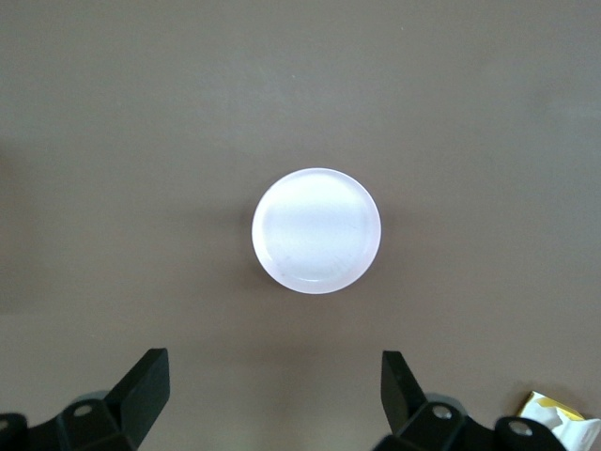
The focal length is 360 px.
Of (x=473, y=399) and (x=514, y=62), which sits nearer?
(x=514, y=62)

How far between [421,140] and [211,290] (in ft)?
1.25

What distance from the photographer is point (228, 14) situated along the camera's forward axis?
0.48 m

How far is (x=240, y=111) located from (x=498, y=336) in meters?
0.53

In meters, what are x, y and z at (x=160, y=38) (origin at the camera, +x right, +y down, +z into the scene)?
(-0.189, -0.251, 0.478)

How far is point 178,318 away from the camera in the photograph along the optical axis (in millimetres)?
556

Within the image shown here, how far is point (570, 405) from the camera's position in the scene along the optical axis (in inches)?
24.41

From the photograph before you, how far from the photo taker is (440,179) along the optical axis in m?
0.53

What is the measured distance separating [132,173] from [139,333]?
0.802 ft

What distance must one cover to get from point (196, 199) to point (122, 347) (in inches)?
10.35

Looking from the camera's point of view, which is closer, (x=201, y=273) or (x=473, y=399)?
(x=201, y=273)

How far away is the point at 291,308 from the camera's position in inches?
22.10

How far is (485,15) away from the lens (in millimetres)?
491

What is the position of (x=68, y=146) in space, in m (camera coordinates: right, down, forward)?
(-0.326, -0.112, 0.500)

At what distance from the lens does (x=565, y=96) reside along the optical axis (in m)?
0.52

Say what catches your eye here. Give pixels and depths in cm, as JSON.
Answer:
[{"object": "yellow packet", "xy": [560, 419], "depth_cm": 60.5}, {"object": "pink plate", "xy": [317, 230], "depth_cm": 53.6}]

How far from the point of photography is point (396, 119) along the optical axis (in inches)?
20.21

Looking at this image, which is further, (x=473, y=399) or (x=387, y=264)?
(x=473, y=399)
